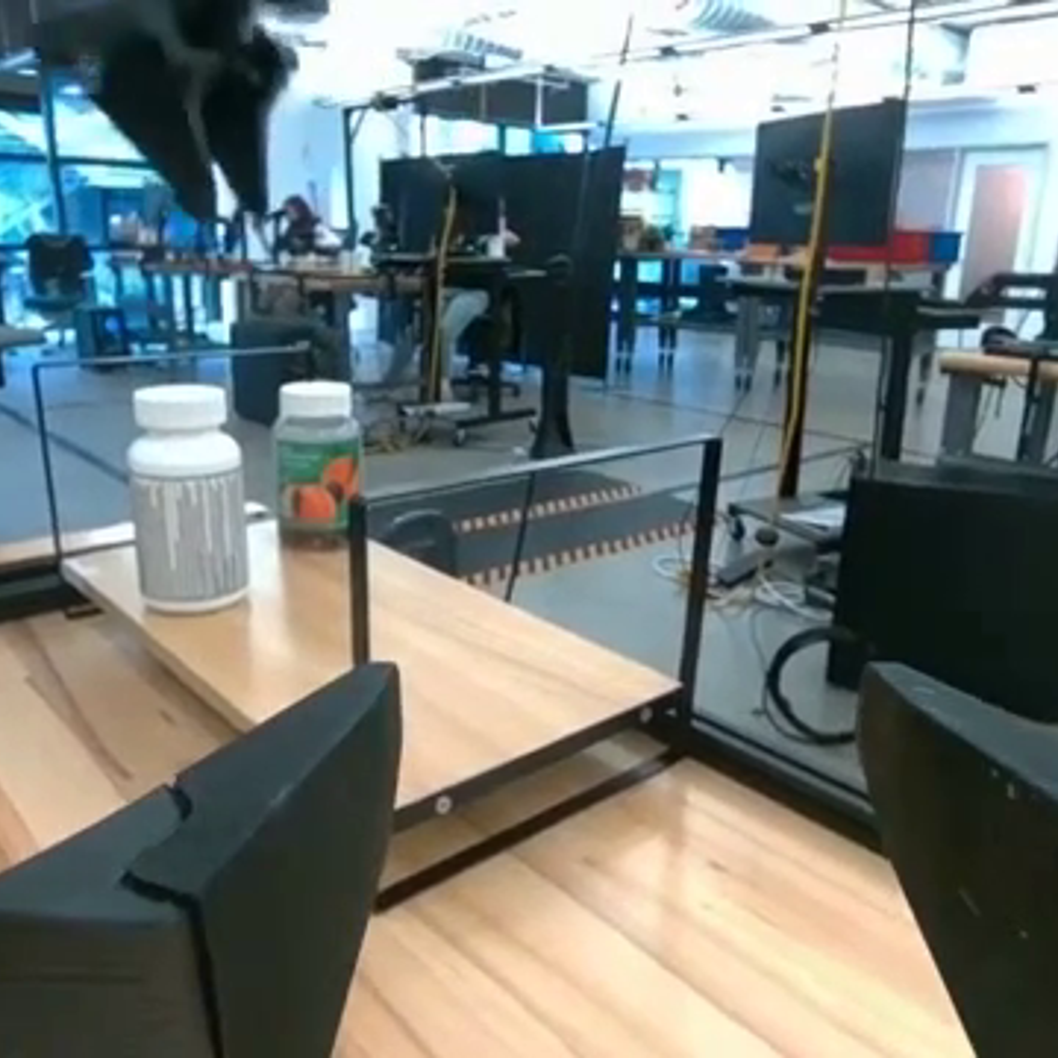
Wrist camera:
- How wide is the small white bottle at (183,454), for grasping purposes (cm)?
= 6.1
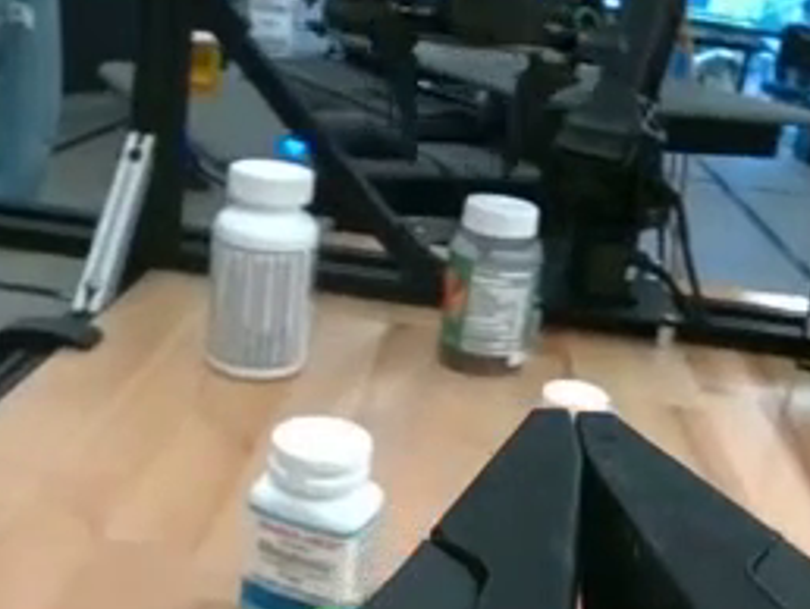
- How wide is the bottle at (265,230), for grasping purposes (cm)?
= 6.1
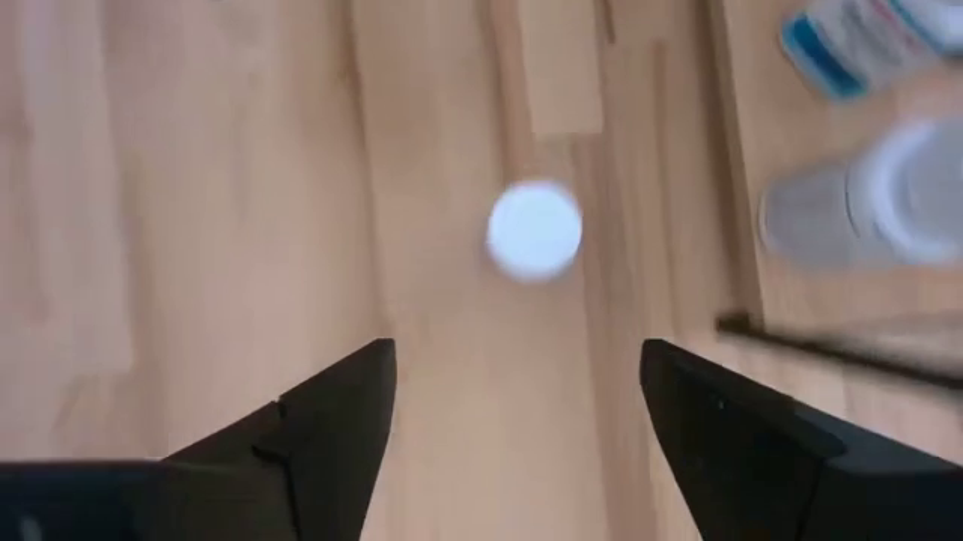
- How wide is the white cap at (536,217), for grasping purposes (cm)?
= 3.6
